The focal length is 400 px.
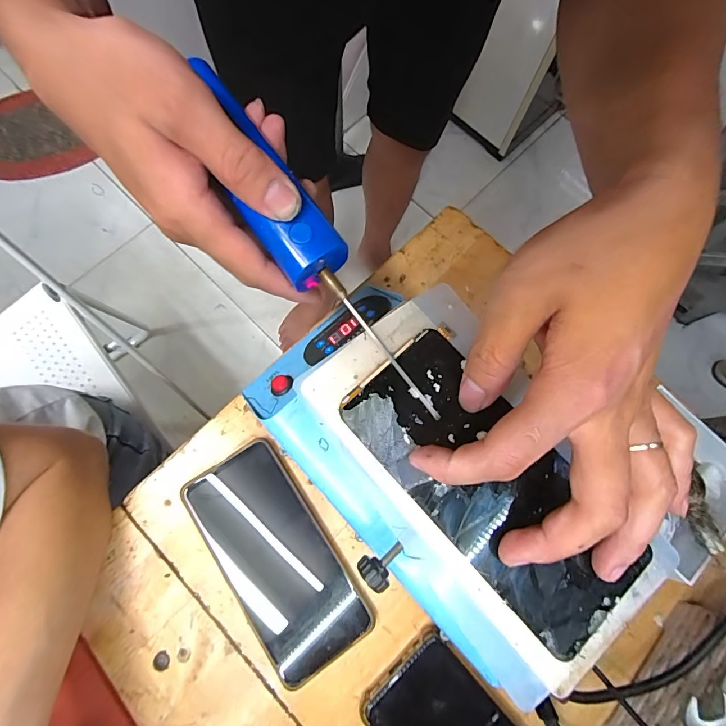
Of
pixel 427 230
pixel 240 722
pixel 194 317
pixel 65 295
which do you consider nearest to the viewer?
pixel 240 722

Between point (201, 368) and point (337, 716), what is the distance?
2.900 feet

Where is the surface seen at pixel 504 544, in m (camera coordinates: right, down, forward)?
(0.065, 0.084, 0.187)

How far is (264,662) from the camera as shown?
0.292 meters

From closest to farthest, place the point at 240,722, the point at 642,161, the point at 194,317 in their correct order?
1. the point at 642,161
2. the point at 240,722
3. the point at 194,317

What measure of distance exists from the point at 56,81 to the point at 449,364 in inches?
8.78

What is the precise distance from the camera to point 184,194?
18.3 centimetres

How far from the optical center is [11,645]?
228 mm

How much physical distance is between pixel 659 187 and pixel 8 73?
172.1 centimetres

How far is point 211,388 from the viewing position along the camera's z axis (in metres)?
1.029

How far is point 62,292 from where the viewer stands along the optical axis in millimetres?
582

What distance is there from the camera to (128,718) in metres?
0.280

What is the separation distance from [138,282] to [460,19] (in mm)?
940

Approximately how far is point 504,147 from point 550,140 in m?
0.198

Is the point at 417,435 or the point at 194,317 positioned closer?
the point at 417,435

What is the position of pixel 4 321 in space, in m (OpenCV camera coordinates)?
(-0.571, -0.067, 0.644)

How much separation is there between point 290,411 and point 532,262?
16.7 cm

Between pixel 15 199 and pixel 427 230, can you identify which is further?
pixel 15 199

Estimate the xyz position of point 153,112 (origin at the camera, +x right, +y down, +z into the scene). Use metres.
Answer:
(-0.087, -0.104, 0.167)

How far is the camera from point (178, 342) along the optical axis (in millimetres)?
1048

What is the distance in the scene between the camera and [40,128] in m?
1.160

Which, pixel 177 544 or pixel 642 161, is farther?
pixel 177 544

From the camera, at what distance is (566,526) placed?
0.172 metres
